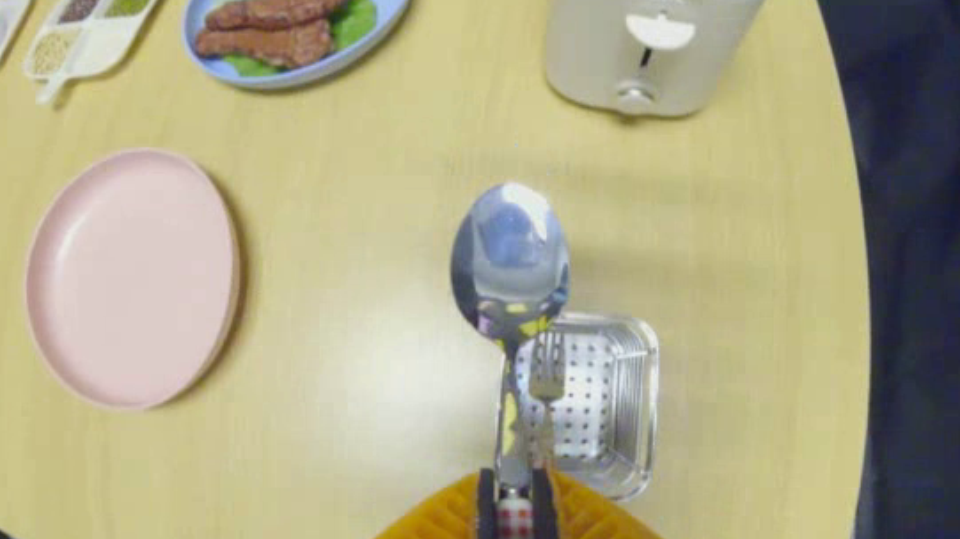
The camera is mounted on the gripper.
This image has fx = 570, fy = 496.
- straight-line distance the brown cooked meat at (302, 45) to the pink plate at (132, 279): 9 inches
